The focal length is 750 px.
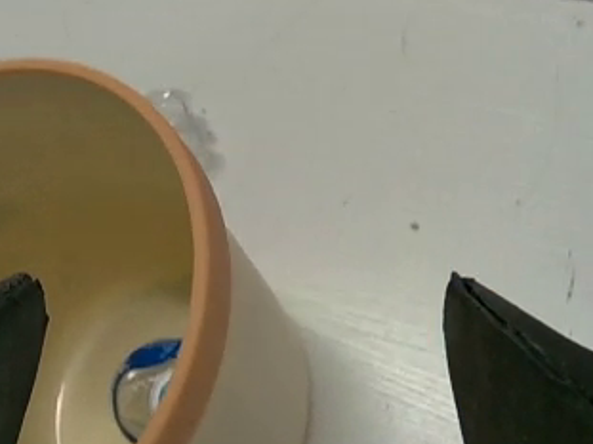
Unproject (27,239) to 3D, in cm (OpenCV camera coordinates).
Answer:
(-17.1, 1.1, 46.9)

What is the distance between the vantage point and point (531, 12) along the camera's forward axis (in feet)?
1.920

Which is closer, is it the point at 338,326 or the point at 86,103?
the point at 86,103

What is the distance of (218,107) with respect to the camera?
2.051 ft

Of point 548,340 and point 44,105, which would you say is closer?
point 548,340

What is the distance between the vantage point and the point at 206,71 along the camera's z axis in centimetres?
64.3

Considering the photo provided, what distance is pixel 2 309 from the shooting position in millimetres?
126

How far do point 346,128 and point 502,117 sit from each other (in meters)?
0.118

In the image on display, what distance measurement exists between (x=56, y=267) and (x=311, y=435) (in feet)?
0.671

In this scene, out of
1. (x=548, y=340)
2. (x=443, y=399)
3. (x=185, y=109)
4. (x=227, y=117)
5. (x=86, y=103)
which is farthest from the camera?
(x=227, y=117)

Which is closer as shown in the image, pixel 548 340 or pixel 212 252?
pixel 548 340

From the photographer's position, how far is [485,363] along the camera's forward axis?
0.403ft

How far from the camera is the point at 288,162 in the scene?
586mm

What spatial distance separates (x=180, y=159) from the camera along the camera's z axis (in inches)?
12.02

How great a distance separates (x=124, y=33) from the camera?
2.253 feet

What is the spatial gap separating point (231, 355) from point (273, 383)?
8.8 centimetres

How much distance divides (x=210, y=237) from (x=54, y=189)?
191 mm

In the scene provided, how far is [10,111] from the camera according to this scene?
379 mm

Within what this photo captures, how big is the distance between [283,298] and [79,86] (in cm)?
24.6

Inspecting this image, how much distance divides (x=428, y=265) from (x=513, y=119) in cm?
13.0

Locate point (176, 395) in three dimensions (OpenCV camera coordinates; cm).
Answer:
(-4.3, 6.2, 26.6)

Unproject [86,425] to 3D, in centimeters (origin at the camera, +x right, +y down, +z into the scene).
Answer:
(-15.1, 14.7, 53.5)

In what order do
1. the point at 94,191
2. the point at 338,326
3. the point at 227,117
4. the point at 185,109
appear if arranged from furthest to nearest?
the point at 227,117 → the point at 185,109 → the point at 338,326 → the point at 94,191
